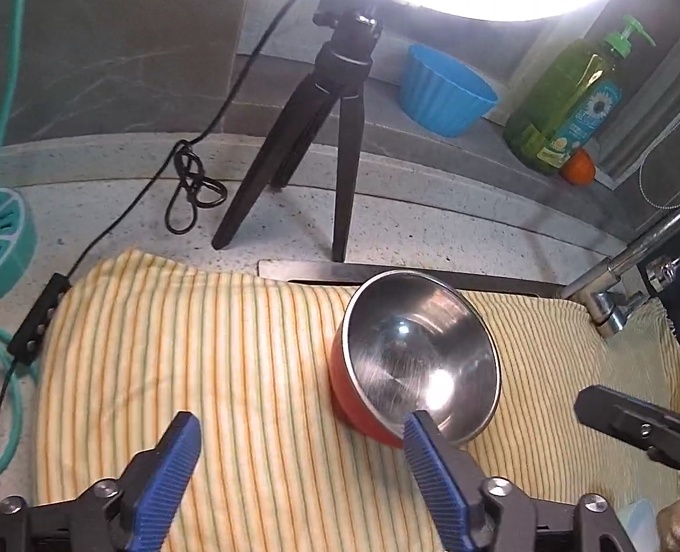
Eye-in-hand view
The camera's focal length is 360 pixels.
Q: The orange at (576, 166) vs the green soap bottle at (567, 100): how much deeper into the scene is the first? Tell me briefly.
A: Estimated 4.3 inches.
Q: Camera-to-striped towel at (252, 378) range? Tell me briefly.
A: Roughly 8.1 inches.
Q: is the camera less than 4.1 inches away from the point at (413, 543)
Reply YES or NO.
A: NO
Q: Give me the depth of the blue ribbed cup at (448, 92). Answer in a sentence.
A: I'd say 12.2 inches.
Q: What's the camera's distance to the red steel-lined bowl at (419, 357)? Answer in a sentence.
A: It's about 9.2 inches away.
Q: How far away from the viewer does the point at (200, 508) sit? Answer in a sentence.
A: It's 6.0 inches away.
